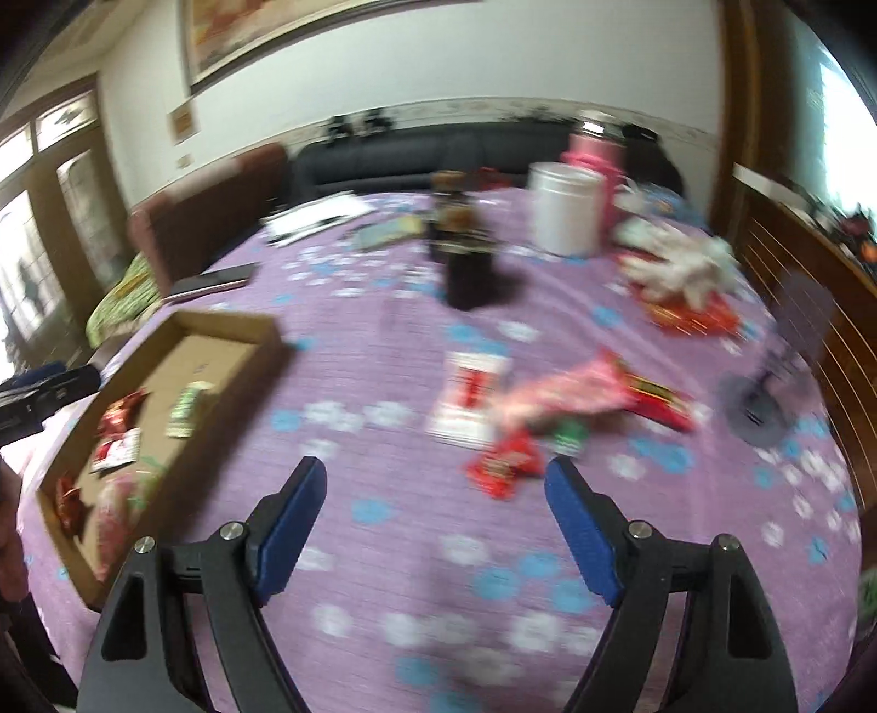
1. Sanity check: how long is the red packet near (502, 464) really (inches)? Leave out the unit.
1.7
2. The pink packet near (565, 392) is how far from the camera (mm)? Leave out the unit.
192
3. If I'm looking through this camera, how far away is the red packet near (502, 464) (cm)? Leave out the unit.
18.6
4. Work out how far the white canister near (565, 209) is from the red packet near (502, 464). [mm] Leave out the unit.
304
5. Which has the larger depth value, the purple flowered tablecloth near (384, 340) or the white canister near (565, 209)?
white canister
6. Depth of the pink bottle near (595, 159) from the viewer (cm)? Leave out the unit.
35.3
